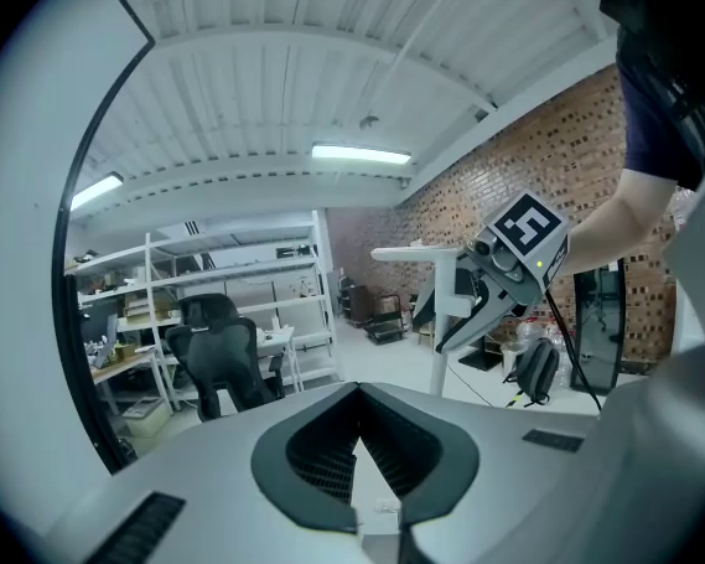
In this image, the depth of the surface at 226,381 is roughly 81.6 cm.
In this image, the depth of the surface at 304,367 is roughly 211.0 cm.
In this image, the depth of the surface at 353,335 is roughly 399.2 cm.
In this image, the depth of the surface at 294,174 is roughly 257.2 cm.
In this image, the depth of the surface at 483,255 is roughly 18.9 cm.
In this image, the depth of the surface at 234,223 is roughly 454.7 cm.
